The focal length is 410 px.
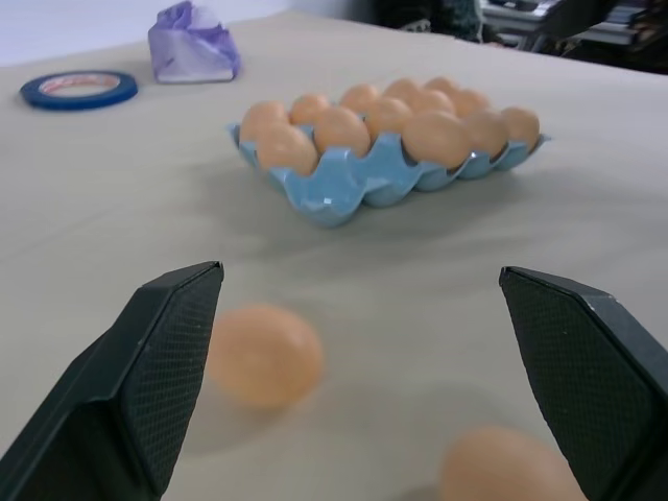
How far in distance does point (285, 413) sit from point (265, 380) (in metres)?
0.016

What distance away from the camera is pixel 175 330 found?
73 millimetres

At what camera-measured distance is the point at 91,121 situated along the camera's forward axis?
1.351 feet

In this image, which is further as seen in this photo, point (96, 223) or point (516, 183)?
point (516, 183)

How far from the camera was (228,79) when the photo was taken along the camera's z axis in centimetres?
52.0

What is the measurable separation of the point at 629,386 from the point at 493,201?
27.1cm

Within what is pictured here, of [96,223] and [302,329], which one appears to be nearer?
[302,329]

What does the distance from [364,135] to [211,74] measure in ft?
0.985

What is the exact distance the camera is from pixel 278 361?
152 mm

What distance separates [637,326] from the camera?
6.8cm

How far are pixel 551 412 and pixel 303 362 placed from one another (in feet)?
0.305

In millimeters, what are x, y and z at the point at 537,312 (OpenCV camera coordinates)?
(43, 13, 86)

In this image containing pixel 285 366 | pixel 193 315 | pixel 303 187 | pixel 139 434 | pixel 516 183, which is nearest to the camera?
pixel 139 434

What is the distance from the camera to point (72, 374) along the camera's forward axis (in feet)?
0.198

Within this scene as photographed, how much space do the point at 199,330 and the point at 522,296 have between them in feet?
0.235

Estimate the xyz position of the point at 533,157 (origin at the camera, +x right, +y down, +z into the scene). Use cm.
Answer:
(18.4, -8.8, 37.4)

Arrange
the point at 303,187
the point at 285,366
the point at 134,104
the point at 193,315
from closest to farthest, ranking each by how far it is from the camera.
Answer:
1. the point at 193,315
2. the point at 285,366
3. the point at 303,187
4. the point at 134,104

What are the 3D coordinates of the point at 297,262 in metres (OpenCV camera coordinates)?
(-0.020, 0.006, 0.244)

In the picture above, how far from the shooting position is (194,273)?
0.087 metres

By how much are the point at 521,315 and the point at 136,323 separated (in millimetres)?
80

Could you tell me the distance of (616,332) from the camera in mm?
66

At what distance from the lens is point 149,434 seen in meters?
0.064

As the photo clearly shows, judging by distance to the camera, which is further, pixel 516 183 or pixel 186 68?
pixel 186 68
